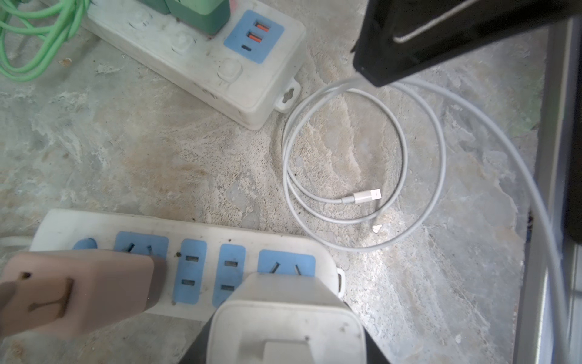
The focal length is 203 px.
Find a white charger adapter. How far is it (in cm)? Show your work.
Pixel: (283, 317)
Endpoints: (213, 318), (358, 318)
Apparent size = 358 - 213 = 145 px
Physical size ≈ 4.5 cm
Distance from the camera = focal length · physical size / apparent size = 203 · 4.5 / 145 = 6.3 cm
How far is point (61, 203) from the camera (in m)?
0.156
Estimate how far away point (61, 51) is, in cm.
18.1
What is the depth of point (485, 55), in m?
0.170
